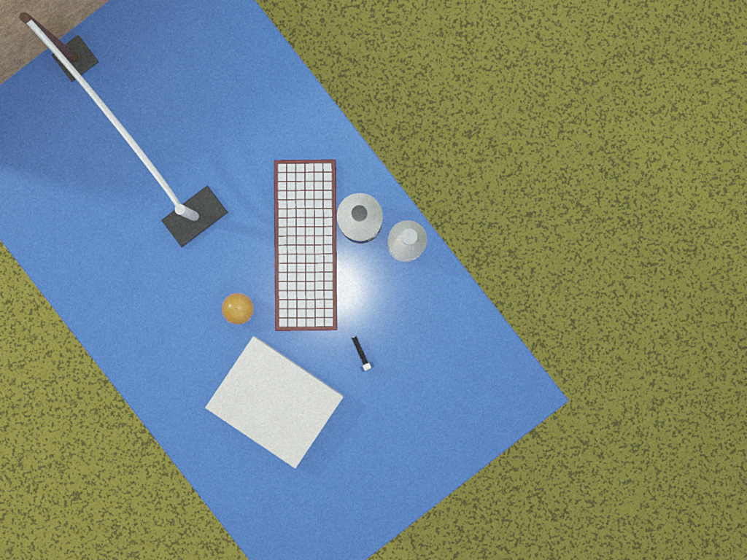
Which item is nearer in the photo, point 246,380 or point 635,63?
point 246,380

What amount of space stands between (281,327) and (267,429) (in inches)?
8.40

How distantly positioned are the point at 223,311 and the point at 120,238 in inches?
10.86

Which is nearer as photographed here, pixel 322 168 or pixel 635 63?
pixel 322 168

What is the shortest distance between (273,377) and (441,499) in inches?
17.16

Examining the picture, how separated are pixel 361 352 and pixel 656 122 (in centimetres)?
116.4

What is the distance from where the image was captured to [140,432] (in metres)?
3.29

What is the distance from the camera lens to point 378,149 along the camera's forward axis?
130.18 inches

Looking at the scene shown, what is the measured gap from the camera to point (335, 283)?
8.674ft

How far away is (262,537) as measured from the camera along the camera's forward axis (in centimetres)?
264.8

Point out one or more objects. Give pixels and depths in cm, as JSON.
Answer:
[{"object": "bolt", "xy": [362, 355], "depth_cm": 263.8}, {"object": "keyboard", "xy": [305, 245], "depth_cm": 264.5}]

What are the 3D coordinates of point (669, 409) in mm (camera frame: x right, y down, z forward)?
(769, 337, 3294)

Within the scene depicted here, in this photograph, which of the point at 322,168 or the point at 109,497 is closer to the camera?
the point at 322,168

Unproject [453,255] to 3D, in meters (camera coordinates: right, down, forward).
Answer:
(0.168, -0.051, 2.659)

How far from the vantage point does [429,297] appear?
2657 millimetres

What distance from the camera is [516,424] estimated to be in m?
2.65

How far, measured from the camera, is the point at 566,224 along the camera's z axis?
10.836ft

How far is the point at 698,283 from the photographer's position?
3300 millimetres
